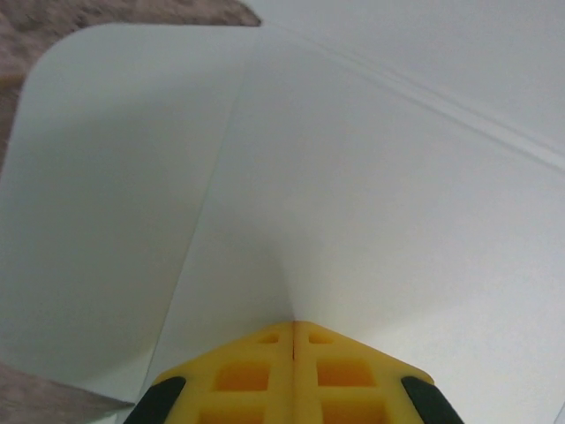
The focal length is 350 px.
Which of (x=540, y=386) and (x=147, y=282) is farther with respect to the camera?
(x=540, y=386)

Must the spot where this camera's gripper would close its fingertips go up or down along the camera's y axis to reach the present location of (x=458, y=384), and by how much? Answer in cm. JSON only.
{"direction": "down", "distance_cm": 2.0}

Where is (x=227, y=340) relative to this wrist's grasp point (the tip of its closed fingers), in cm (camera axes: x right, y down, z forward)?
(-1.7, 0.0, 0.0)

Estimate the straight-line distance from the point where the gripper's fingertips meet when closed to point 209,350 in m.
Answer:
0.022

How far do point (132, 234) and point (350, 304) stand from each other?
0.198 ft

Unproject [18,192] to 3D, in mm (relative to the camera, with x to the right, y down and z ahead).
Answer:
(-60, -5, 76)

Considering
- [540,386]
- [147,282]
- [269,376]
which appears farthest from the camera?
[540,386]

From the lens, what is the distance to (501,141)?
9.5 cm

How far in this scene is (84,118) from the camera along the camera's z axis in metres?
0.076

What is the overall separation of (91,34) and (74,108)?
16 mm

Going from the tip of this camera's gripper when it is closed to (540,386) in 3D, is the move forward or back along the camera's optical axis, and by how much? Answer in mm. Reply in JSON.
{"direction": "forward", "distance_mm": 23}

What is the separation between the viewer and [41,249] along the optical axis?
0.080 metres

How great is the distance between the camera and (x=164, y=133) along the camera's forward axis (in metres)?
0.080

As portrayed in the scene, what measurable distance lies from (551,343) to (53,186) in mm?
153

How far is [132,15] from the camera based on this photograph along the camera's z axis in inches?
2.91

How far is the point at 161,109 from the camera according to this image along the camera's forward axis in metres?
0.079

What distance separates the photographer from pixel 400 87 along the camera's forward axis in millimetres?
87

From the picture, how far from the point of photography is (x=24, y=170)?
0.248 ft

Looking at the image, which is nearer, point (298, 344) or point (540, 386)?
point (298, 344)

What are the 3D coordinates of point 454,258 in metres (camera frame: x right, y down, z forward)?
(0.048, 0.013, 0.100)

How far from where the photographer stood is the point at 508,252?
10.4 centimetres

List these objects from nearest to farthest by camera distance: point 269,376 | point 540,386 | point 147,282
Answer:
point 269,376, point 147,282, point 540,386

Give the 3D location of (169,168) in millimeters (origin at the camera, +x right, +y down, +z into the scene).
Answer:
(-28, -10, 82)

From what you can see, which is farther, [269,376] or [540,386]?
[540,386]

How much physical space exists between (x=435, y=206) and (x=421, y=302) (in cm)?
2.9

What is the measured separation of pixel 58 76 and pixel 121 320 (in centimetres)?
5.8

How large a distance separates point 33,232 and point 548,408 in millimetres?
167
